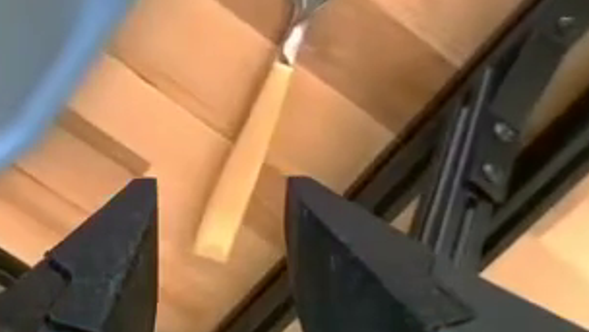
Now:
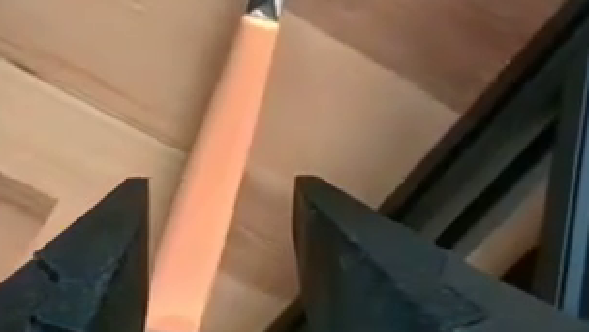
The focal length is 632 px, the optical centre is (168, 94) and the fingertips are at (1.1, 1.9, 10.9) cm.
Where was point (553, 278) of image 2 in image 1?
[423, 225]
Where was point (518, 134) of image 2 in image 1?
[420, 149]
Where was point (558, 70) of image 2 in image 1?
[445, 113]
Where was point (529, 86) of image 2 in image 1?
[430, 122]
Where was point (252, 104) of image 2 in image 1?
[273, 116]
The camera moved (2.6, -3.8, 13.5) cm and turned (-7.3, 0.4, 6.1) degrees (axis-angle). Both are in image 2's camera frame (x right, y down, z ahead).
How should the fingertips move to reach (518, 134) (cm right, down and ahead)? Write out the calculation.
Same point in image 1: (420, 149)
Lens distortion: small
Without the rotation = (420, 149) rotated by (7.3, -0.4, -6.1) degrees = (415, 42)
Shift in x = 415 − 518 = -103 px
Pixels from centre = 415 − 168 = 247 px
Depth = (focal length × move right − pixels from centre × move ahead) / shift = (632 × 2.6 − 247 × 13.5) / (-103) = (1643.2 − 3334.5) / (-103) = -1691.3 / (-103) = 16.4 cm
Right of the camera = (x − centre x) × depth / focal length = (518 − 168) × 16.4 / 632 = 9.1 cm
Down from the camera = (y − centre y) × depth / focal length = (134 − 94) × 16.4 / 632 = 1.0 cm
From the fingertips = (right, down, depth) − fingertips = (9.1, 1.0, 16.4) − (1.1, 1.9, 10.9) = (8.0, -0.9, 5.5) cm
If I closed now, would that point be between the fingertips? no
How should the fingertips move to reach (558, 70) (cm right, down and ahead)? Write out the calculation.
Same point in image 1: (445, 113)
Lens distortion: small
Without the rotation = (445, 113) rotated by (7.3, -0.4, -6.1) degrees = (438, 3)
Shift in x = 438 − 558 = -120 px
Pixels from centre = 438 − 168 = 270 px
Depth = (focal length × move right − pixels from centre × move ahead) / shift = (632 × 2.6 − 270 × 13.5) / (-120) = (1643.2 − 3645) / (-120) = -2001.8 / (-120) = 16.7 cm
Right of the camera = (x − centre x) × depth / focal length = (558 − 168) × 16.7 / 632 = 10.3 cm
Down from the camera = (y − centre y) × depth / focal length = (70 − 94) × 16.7 / 632 = -0.6 cm
From the fingertips = (right, down, depth) − fingertips = (10.3, -0.6, 16.7) − (1.1, 1.9, 10.9) = (9.2, -2.5, 5.8) cm
If I closed now, would that point be between the fingertips? no
